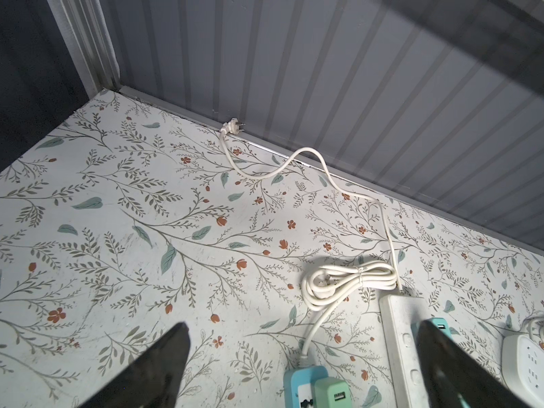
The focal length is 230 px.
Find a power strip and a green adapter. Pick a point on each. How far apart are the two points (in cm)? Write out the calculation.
Power strip: pixel (405, 310), depth: about 36.2 cm
Green adapter: pixel (333, 394), depth: about 23.3 cm
Difference across the image: about 13.3 cm
Depth difference = 36.2 - 23.3 = 12.9 cm
Distance = sqrt(difference across the image^2 + depth difference^2) = sqrt(13.3^2 + 12.9^2) = 18.5 cm
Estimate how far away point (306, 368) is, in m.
0.277
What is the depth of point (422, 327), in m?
0.089
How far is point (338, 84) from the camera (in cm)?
40.8
